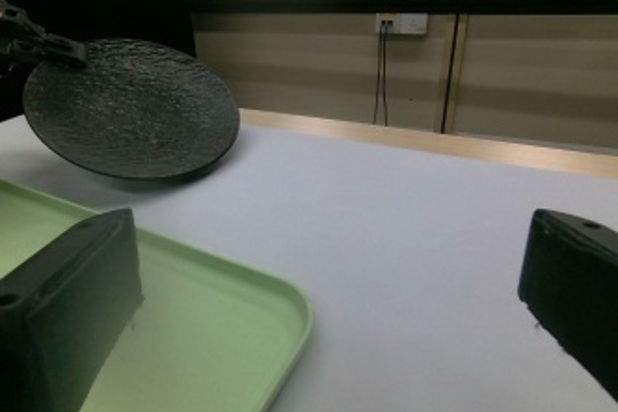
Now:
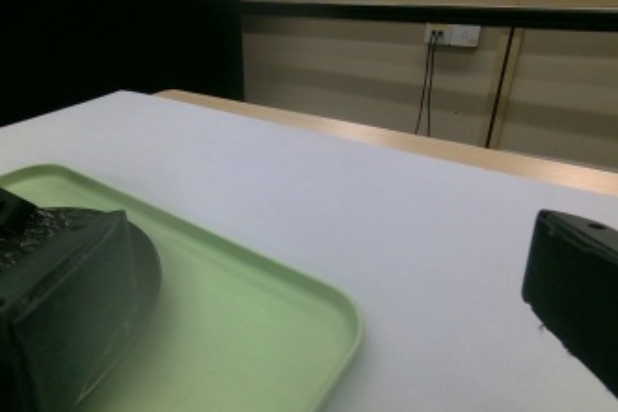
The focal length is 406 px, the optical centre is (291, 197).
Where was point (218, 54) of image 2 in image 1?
hidden
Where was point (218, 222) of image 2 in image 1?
[169, 226]
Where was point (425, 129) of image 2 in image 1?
[382, 118]
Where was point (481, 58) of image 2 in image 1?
[430, 45]
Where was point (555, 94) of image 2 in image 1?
[502, 76]
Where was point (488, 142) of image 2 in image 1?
[443, 126]
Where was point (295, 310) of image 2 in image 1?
[247, 307]
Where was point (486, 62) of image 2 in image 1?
[436, 49]
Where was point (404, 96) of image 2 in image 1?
[360, 86]
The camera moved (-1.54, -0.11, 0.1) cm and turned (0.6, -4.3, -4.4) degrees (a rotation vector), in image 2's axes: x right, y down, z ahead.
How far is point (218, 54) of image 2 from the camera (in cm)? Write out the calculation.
Same point in image 1: hidden, so can't triangulate
Depth by eye ≈ 141.8 cm
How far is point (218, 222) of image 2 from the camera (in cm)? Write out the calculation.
Same point in image 1: (169, 226)
Lens distortion: small
Without the rotation = (169, 226) rotated by (-0.6, 4.3, 4.4) degrees = (199, 222)
Parallax in x = 199 − 218 = -19 px
Pixels from centre = 199 − 291 = -92 px
Depth = (focal length × move right − pixels from centre × move ahead) / parallax = (406 × (-1.54) − (-92) × 0.1) / (-19) = (-625.24 − (-9.2)) / (-19) = -616.04 / (-19) = 32.4 cm
